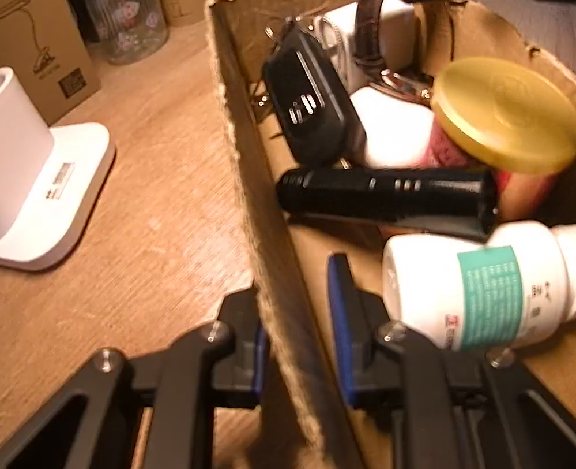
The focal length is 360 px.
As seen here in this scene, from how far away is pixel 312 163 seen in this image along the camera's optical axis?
0.146 metres

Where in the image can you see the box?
[243, 149]

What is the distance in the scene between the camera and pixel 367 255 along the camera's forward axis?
0.139 metres

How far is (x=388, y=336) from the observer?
0.262 ft

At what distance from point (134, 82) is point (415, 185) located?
9.14 inches

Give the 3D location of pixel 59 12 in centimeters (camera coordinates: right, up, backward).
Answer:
(-16.7, 14.8, -17.6)

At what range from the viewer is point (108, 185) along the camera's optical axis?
0.181 meters

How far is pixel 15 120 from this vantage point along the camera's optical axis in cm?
14.9

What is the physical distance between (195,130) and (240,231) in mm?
79

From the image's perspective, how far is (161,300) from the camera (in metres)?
0.142

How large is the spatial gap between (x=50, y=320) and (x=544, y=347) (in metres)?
0.213

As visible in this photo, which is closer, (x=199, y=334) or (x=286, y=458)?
(x=199, y=334)

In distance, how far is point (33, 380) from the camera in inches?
4.81

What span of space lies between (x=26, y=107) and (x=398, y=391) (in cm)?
22.6

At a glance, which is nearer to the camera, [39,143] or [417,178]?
[417,178]

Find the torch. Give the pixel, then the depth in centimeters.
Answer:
(387, 193), 10.8 centimeters

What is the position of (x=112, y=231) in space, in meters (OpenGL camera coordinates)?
(-0.088, -0.001, -0.163)

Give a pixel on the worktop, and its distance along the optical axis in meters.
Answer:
(162, 207), 0.169 meters

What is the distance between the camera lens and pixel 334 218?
5.06 inches

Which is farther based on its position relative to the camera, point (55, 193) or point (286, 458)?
point (55, 193)
